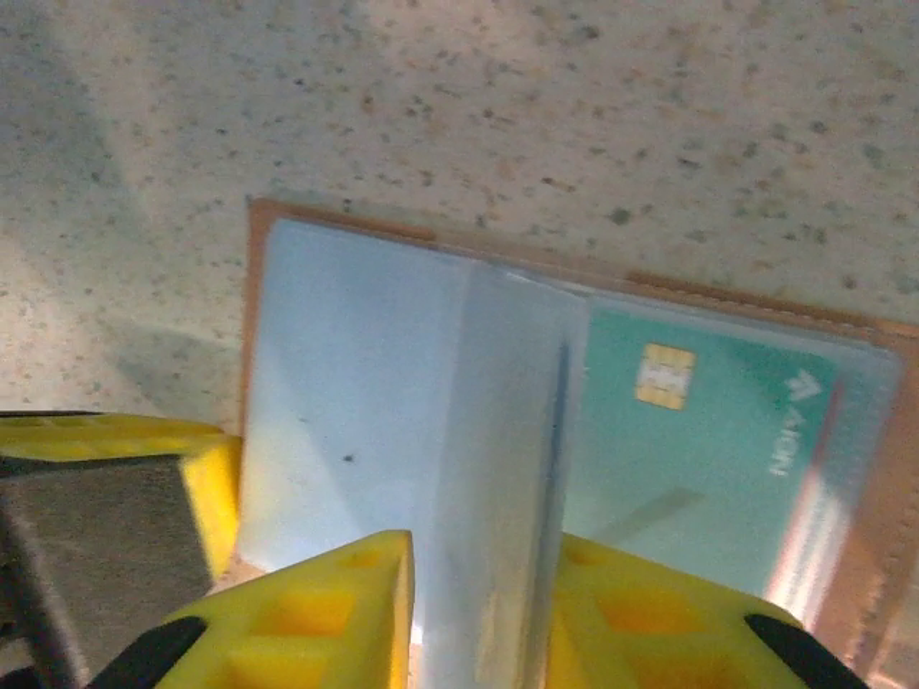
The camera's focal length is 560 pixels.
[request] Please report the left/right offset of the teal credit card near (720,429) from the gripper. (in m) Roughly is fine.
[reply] Roughly 0.05 metres to the right.
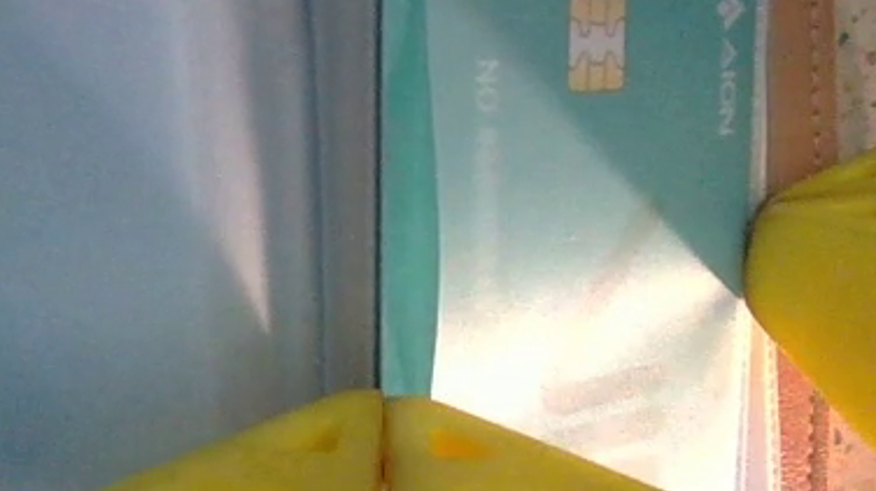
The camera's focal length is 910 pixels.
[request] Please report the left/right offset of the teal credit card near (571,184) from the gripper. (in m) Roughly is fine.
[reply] Roughly 0.02 metres to the right.
